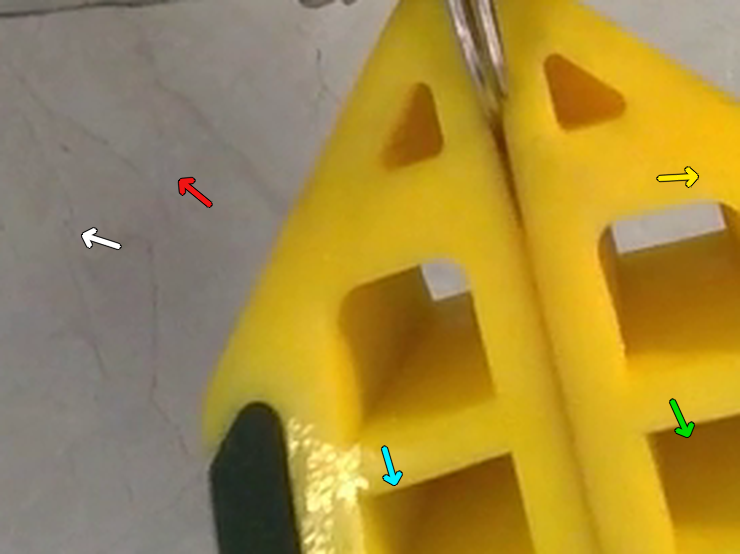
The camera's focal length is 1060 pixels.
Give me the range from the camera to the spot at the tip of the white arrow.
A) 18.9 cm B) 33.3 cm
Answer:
B)
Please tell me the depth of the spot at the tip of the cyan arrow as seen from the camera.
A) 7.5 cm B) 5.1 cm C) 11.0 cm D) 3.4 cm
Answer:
A)
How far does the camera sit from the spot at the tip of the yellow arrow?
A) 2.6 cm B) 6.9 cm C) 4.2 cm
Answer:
B)
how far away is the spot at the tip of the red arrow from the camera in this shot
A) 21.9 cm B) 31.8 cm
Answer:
B)
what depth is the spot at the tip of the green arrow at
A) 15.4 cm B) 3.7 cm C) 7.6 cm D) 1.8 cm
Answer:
C)
